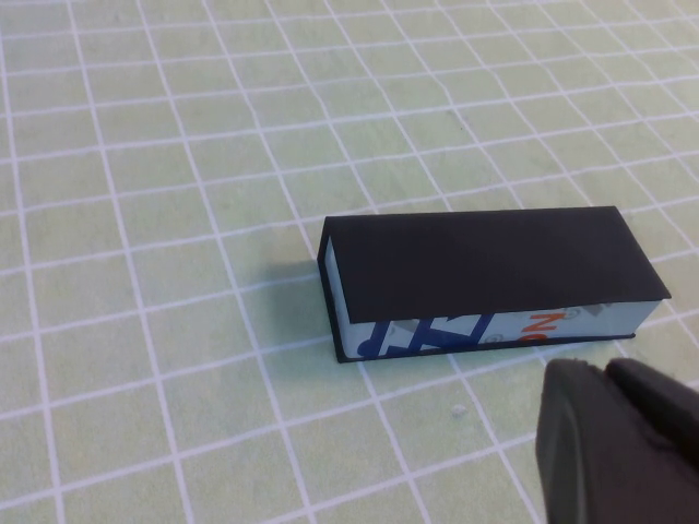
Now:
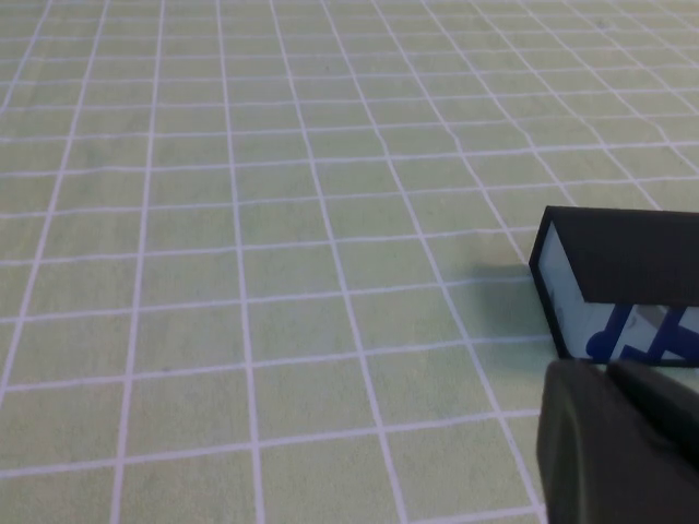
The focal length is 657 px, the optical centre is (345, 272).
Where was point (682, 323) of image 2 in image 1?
[432, 327]
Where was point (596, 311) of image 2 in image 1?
[361, 327]
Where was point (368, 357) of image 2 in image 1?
[164, 381]
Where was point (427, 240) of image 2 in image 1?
[223, 240]
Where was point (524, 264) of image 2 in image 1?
[313, 260]
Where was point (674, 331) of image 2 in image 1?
[427, 332]
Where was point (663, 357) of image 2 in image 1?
[421, 349]
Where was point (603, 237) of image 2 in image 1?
[370, 251]
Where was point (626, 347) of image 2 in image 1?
[390, 347]
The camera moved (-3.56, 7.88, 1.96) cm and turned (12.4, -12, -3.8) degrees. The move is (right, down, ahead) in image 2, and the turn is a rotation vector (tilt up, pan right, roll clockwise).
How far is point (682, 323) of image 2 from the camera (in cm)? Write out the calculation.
Match in image 1: (432, 327)
Lens distortion: small
Without the rotation = (432, 327) rotated by (-12.4, 12, 3.8) degrees = (577, 494)
Disparity in y = 494 - 323 = 171 px
Pixels from centre = 494 - 272 = 222 px
Depth = (focal length · move down - pixels from centre · move ahead) / disparity = (657 · 7.88 - 222 · 1.96) / 171 = (5177.16 - 435.12) / 171 = 4742.04 / 171 = 27.7 cm
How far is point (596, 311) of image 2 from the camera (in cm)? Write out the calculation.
Match in image 1: (361, 327)
Lens distortion: small
Without the rotation = (361, 327) rotated by (-12.4, 12, 3.8) degrees = (497, 485)
Disparity in y = 485 - 311 = 174 px
Pixels from centre = 485 - 272 = 213 px
Depth = (focal length · move down - pixels from centre · move ahead) / disparity = (657 · 7.88 - 213 · 1.96) / 174 = (5177.16 - 417.48) / 174 = 4759.68 / 174 = 27.4 cm
